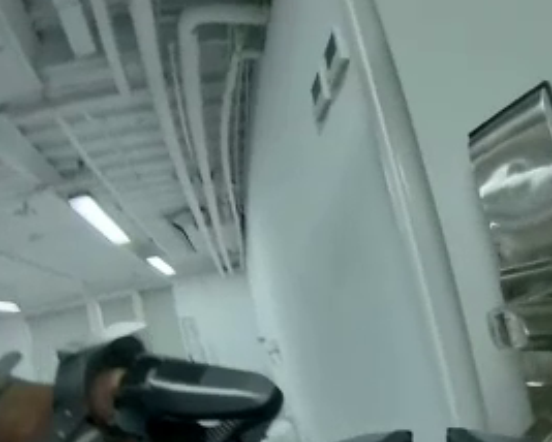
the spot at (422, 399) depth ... 40.5 cm
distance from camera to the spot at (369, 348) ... 61.6 cm
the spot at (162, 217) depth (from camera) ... 375.1 cm
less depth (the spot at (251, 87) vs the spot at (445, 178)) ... The spot at (445, 178)
